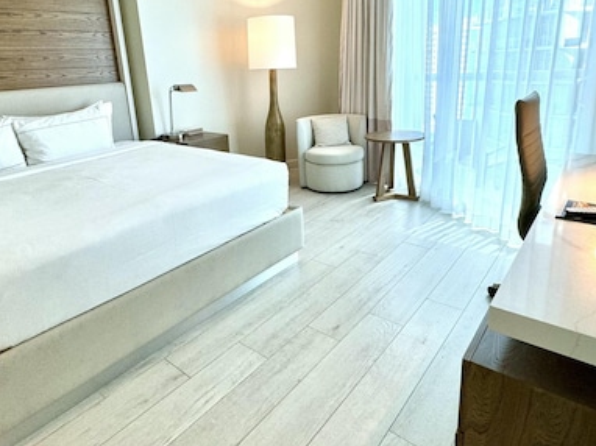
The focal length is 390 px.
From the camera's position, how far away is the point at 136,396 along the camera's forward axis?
159 cm

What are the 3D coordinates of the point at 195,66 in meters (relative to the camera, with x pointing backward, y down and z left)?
(-3.57, -1.56, 1.02)

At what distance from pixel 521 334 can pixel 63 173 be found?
236cm

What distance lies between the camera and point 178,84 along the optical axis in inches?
134

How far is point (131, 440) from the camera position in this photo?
1.42 meters

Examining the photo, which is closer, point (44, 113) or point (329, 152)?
point (44, 113)

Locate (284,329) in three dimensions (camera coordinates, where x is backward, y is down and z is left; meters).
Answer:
(-1.95, 0.50, 0.08)

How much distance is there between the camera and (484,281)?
230 cm

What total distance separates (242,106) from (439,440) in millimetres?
3545

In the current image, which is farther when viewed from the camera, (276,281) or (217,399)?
(276,281)

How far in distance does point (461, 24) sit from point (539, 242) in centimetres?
216

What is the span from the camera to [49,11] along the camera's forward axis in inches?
106

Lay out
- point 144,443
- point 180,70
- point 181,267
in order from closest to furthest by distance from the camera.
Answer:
point 144,443
point 181,267
point 180,70

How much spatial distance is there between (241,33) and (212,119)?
98cm

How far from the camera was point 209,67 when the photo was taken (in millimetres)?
3698

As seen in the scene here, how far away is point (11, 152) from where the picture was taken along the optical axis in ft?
7.86

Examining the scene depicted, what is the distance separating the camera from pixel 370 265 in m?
2.50

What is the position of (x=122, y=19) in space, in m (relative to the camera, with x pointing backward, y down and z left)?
(-3.13, -1.82, 1.58)

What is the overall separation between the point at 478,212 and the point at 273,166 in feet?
5.43

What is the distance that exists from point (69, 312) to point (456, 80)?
2793 millimetres

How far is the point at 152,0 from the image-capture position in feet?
10.0

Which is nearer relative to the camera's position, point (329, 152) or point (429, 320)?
point (429, 320)

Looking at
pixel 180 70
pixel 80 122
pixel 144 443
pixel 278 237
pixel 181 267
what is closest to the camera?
pixel 144 443
